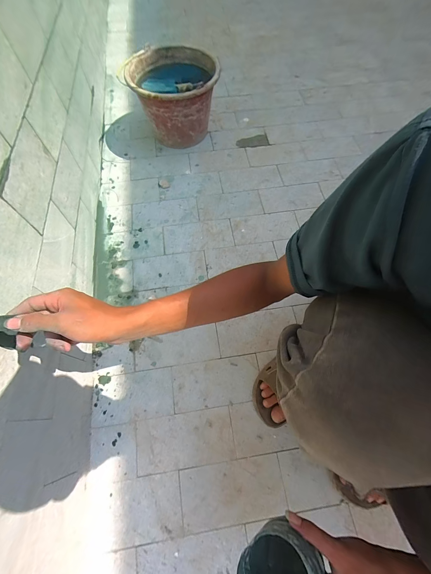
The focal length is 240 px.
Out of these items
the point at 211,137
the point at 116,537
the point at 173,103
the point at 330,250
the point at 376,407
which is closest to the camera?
the point at 376,407

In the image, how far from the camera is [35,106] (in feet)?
1.591

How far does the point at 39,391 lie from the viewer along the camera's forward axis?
384 mm

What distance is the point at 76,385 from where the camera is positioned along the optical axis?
19.23 inches

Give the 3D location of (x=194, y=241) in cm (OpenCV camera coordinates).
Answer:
(-6.1, -13.0, 70.2)

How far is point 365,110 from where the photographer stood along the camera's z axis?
921mm

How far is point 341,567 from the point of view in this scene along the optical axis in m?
0.273

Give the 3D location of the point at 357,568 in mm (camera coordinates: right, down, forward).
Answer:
(158, 312, 272)

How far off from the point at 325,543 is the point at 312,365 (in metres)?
0.268

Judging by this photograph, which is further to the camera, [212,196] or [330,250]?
[212,196]

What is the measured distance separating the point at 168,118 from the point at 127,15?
0.959m

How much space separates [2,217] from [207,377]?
1.543ft

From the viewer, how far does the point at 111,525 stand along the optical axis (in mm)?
452

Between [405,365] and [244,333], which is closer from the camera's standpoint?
[405,365]

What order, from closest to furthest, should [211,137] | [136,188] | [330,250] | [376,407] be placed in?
[376,407] < [330,250] < [136,188] < [211,137]

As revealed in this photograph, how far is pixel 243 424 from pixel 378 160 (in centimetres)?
52.1

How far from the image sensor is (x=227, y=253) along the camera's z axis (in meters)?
0.688

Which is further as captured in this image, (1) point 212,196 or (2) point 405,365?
(1) point 212,196

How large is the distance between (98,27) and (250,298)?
4.488 feet

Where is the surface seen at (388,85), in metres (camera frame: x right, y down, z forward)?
(0.686, -0.802, 0.971)

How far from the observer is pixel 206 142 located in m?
0.846

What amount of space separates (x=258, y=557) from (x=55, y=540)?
12.29 inches

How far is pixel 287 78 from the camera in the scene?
0.972 metres
